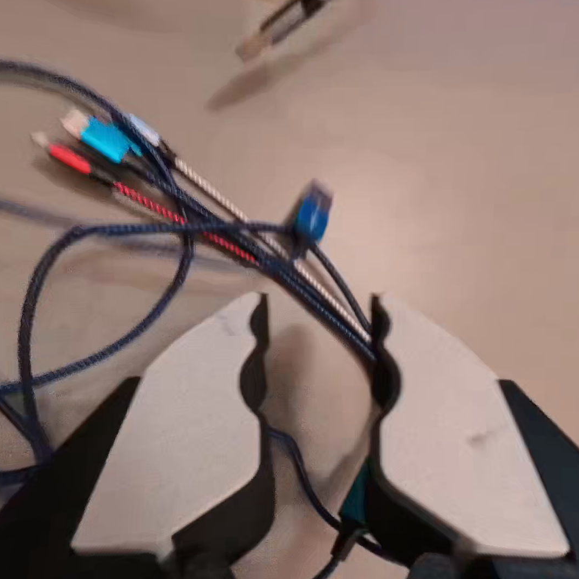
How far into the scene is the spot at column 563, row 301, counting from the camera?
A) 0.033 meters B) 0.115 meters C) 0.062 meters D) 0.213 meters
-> D)
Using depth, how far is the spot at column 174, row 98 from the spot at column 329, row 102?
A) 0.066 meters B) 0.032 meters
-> A)
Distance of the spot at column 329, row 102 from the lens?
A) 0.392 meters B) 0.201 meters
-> B)
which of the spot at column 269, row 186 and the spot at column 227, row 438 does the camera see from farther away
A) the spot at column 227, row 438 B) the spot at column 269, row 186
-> B)
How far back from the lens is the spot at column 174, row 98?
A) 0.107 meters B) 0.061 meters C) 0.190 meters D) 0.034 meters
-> C)
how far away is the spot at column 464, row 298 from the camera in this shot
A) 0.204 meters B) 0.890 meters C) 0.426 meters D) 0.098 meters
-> A)
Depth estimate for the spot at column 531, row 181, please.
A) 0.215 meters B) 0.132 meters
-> A)
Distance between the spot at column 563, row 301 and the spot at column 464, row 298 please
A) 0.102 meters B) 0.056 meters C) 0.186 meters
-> B)
